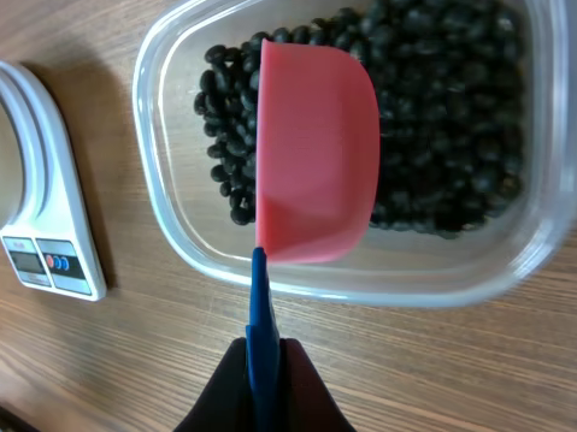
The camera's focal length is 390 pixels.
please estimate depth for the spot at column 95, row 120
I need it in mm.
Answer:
The depth is 303 mm.
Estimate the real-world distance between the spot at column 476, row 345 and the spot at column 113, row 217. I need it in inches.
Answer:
11 in
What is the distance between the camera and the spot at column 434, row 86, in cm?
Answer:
14 cm, roughly.
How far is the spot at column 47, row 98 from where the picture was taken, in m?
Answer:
Close to 0.31 m.
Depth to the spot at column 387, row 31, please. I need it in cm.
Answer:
I'd estimate 14 cm.
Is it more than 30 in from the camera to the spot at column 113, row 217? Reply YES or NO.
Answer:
NO
